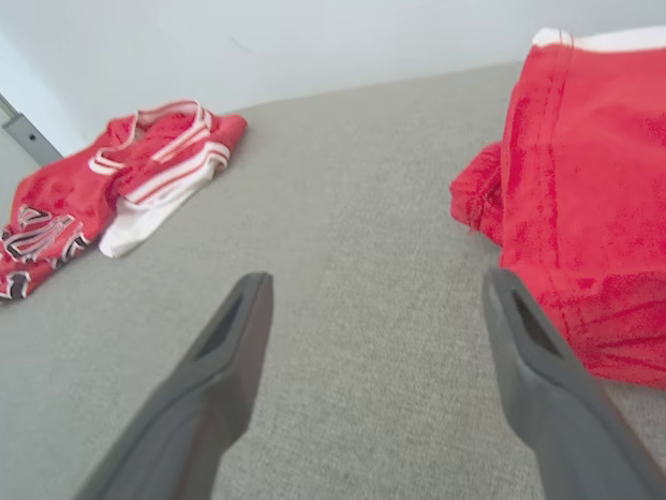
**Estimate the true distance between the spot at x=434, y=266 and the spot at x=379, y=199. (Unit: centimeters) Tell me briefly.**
Roughly 7.5 cm.

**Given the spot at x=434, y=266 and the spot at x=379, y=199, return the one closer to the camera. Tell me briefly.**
The spot at x=434, y=266 is closer.

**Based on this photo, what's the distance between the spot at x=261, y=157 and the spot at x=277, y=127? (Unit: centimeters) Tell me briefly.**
Straight line: 5.1 cm.

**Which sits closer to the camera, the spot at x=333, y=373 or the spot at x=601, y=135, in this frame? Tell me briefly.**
The spot at x=601, y=135 is the nearer one.

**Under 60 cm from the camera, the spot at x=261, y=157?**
Yes

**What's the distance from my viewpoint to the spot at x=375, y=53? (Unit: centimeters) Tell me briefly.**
64.3 cm from the camera.

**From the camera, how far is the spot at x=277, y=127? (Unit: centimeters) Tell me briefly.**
Its depth is about 47.8 cm.

